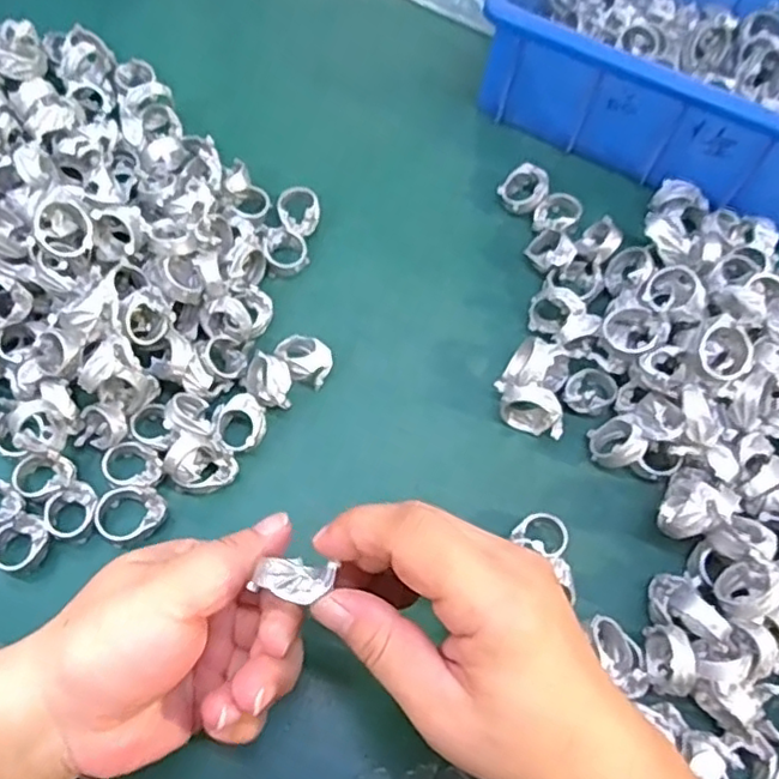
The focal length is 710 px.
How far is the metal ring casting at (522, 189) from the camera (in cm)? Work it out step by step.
Opposite edges: (542, 168), (507, 210)
Actual size ≈ 3.1 cm
Size in pixels = √((542 - 507)² + (210 - 168)²) = 55 px
Distance from the camera = focal length × actual size / size in pixels = 710 × 3.1 / 55 = 40.0 cm
